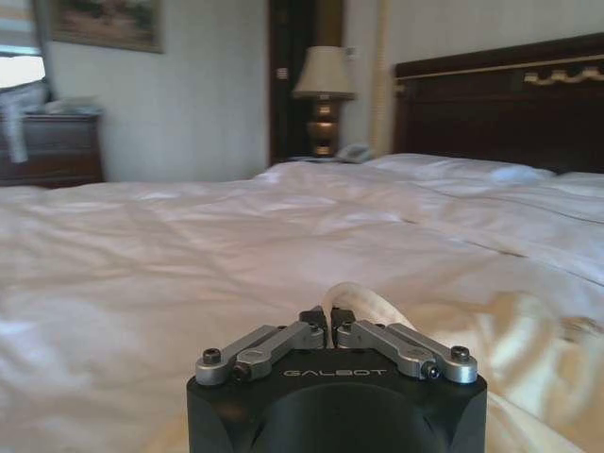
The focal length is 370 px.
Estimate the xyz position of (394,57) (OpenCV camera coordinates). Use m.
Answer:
(0.565, -1.088, 2.318)

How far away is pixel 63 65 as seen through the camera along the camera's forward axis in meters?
2.783

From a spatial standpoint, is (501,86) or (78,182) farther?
(78,182)

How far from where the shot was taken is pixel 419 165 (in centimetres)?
177.2

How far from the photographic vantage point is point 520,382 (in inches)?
11.83

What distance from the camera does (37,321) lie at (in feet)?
1.511

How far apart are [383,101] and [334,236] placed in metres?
1.882

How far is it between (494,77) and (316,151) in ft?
4.080

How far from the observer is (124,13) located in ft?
9.550

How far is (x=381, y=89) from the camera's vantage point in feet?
7.998

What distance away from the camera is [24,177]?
7.935 feet

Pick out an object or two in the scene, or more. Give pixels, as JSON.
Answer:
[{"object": "cream clothes", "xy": [372, 303]}]

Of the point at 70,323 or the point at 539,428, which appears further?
the point at 70,323

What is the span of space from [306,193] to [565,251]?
2.649ft

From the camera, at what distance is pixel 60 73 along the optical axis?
2.787 meters

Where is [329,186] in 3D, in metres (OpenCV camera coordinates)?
(0.093, -0.159, 1.326)

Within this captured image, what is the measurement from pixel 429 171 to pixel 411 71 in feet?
2.586

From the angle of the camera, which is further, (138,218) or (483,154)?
(483,154)
